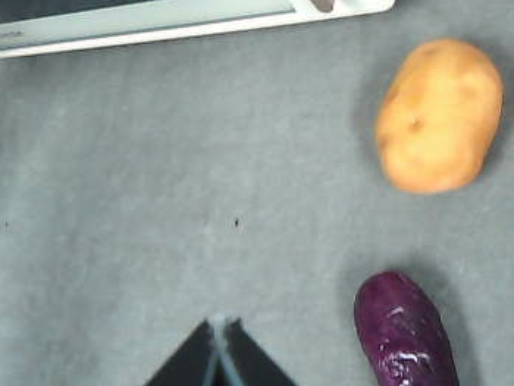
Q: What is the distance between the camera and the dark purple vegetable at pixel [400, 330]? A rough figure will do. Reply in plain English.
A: Estimated at 34 centimetres.
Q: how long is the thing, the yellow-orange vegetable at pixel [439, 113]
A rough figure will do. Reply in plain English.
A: I'd put the yellow-orange vegetable at pixel [439, 113] at 9 centimetres.
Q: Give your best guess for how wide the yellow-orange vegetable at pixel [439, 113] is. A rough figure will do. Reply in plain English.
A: 6 centimetres
